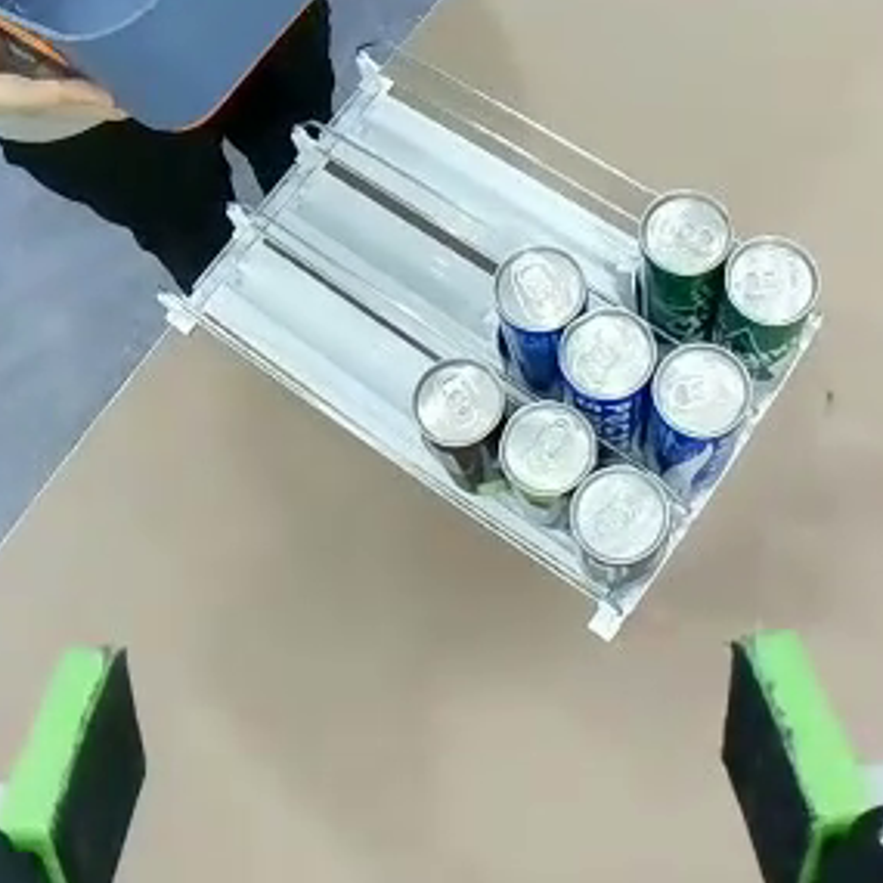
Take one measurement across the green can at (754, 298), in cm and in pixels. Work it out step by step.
True size ≈ 4.7 cm
Opposite edges: (726, 285), (804, 323)
Size in the image = √((804 - 726)² + (323 - 285)²) = 87 px
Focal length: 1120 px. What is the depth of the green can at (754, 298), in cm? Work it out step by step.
Depth = focal length × true size / size in the image = 1120 × 4.7 / 87 = 60.5 cm
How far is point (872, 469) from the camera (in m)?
0.677
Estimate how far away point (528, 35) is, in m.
0.830
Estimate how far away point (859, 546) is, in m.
0.661
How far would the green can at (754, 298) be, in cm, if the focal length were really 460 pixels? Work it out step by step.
Depth = focal length × true size / size in the image = 460 × 4.7 / 87 = 24.9 cm
